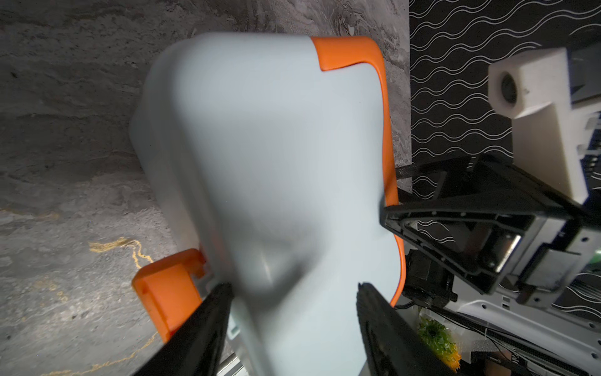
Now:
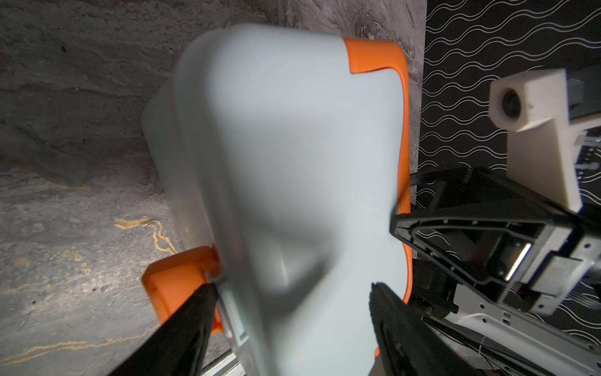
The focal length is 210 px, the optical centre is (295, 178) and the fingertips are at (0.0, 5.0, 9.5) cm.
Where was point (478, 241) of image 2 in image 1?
[472, 231]
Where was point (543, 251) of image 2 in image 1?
[534, 244]
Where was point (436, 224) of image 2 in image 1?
[424, 216]
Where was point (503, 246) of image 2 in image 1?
[495, 238]
